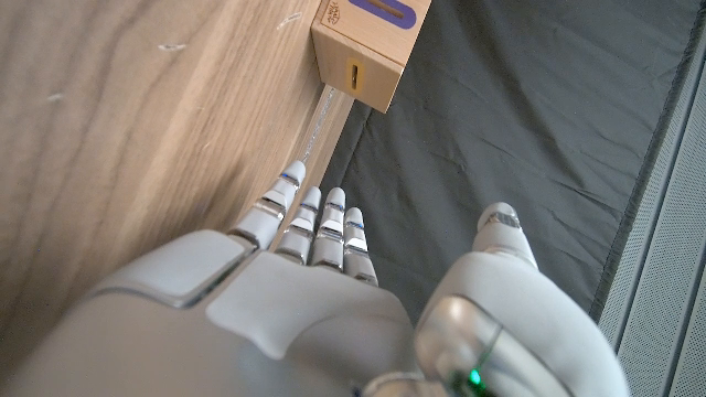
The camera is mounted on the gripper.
> Report the depth value at the wooden box near column 366, row 41. Measure in cm.
22.1 cm from the camera.
> Report the depth value at the surface at column 83, row 167. Measure in cm.
8.7 cm from the camera.
> Report the depth value at the surface at column 210, row 147. Measure in cm.
14.9 cm from the camera.
> Report the depth value at the surface at column 188, row 111. Measure in cm.
12.2 cm from the camera.
> Report the depth value at the surface at column 606, row 257. Measure in cm.
70.5 cm from the camera.
> Report the depth value at the surface at column 424, row 287. Measure in cm.
66.2 cm from the camera.
> What's the depth of the surface at column 536, row 184 in this frame, in cm?
That's 69.4 cm.
